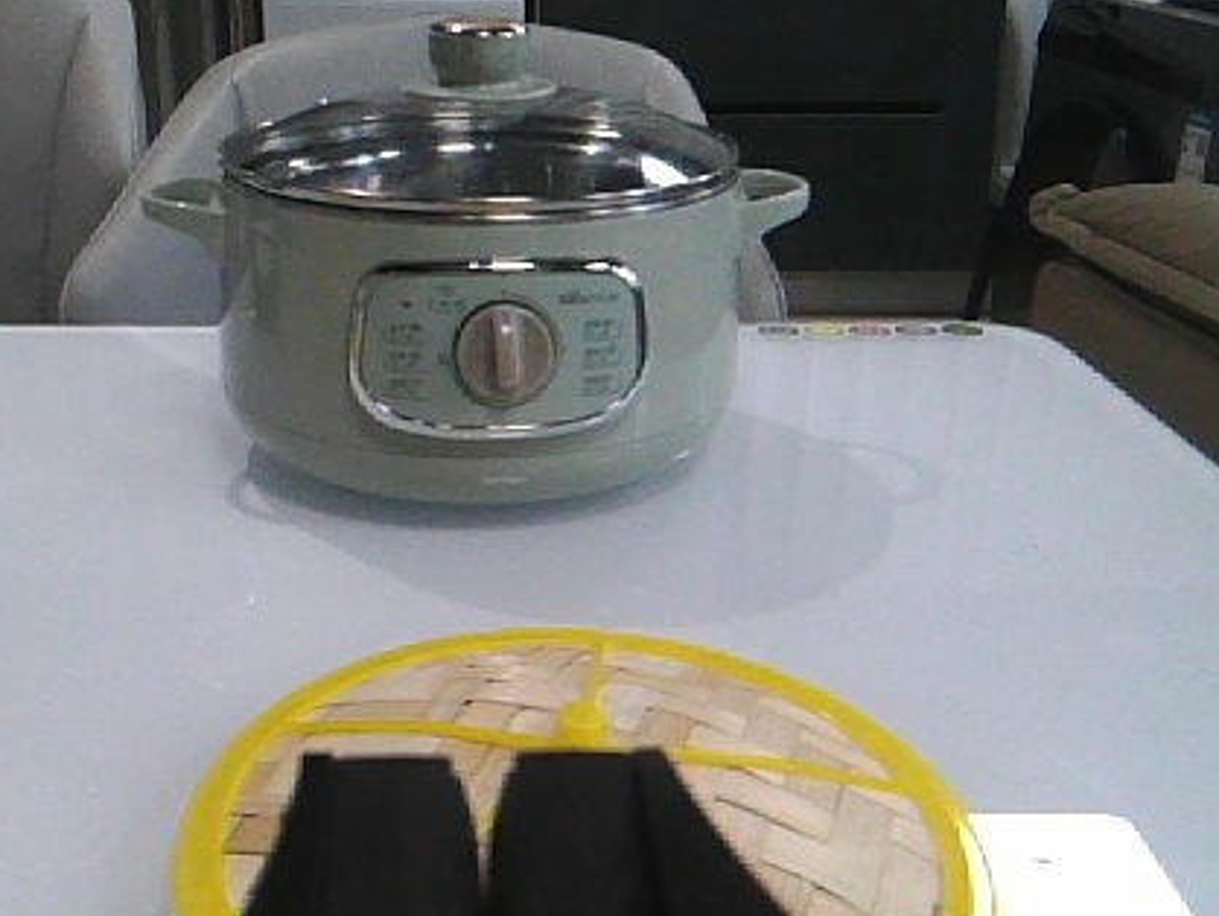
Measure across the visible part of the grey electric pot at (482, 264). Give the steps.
Actual size ≈ 20.4 cm
Opposite edges: (336, 483), (553, 89)
Apparent size = √((553 − 336)² + (483 − 89)²) = 450 px
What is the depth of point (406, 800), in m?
0.110
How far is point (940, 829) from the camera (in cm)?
39.3
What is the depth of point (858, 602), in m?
0.559
